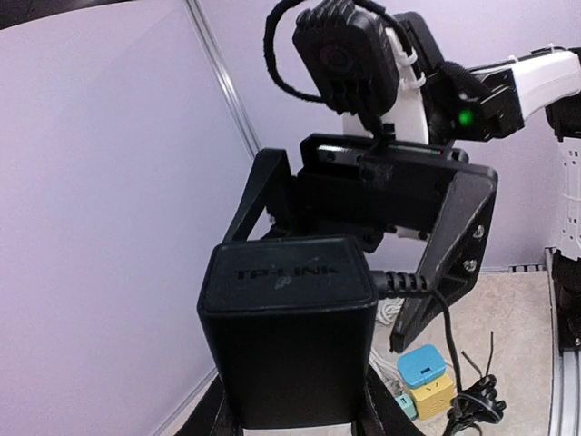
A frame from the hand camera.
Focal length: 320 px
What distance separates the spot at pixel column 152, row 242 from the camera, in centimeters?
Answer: around 66.8 centimeters
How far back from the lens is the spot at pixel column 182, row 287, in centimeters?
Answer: around 71.5 centimeters
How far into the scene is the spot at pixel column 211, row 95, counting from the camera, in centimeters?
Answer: around 82.7 centimeters
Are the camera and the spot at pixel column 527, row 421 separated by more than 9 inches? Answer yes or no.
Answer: yes
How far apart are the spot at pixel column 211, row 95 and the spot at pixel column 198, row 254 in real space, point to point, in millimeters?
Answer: around 433 millimeters
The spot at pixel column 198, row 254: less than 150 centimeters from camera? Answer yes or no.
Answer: yes
